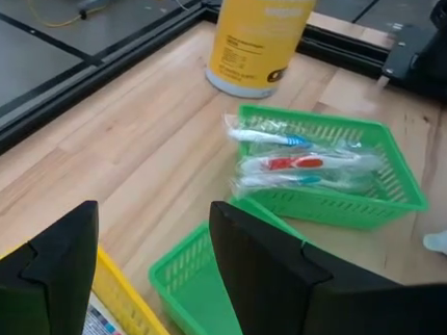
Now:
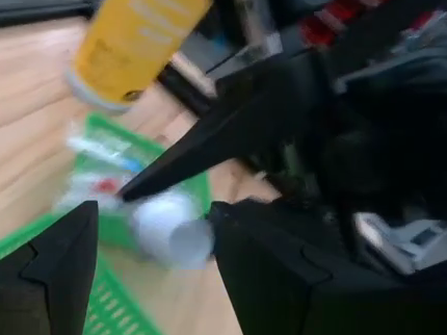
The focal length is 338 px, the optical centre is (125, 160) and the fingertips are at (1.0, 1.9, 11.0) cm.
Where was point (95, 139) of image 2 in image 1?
[252, 126]
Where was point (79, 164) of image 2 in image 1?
[244, 153]
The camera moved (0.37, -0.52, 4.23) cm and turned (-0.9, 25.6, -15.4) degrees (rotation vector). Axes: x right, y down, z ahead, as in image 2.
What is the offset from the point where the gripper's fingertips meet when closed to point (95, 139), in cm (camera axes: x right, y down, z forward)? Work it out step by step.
In image 1: (252, 126)
Lens distortion: small
With the camera's turn undone = (252, 126) rotated by (0.9, -25.6, 15.4) degrees = (102, 136)
Disparity in x = 102 − 95 = 7 px, too small to triangulate
Estimated depth ≈ 31.3 cm
Right of the camera = (x − centre x) × depth / focal length = (95 − 125) × 31.3 / 338 = -2.8 cm
Down from the camera = (y − centre y) × depth / focal length = (139 − 160) × 31.3 / 338 = -1.9 cm
Offset = (right, down, depth) − fingertips = (-2.8, -1.9, 31.3) − (1.0, 1.9, 11.0) = (-3.8, -3.8, 20.3) cm
Is that point where the fingertips would close? no
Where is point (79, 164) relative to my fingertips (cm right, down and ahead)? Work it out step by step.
In image 1: (244, 153)
Lens distortion: small
With the camera's turn undone = (244, 153) rotated by (0.9, -25.6, 15.4) degrees = (88, 159)
Disparity in x = 88 − 79 = 9 px, too small to triangulate
Estimated depth ≈ 28.0 cm
Right of the camera = (x − centre x) × depth / focal length = (79 − 125) × 28.0 / 338 = -3.8 cm
Down from the camera = (y − centre y) × depth / focal length = (164 − 160) × 28.0 / 338 = 0.3 cm
Offset = (right, down, depth) − fingertips = (-3.8, 0.3, 28.0) − (1.0, 1.9, 11.0) = (-4.8, -1.6, 17.0) cm
Is that point where the fingertips would close? no
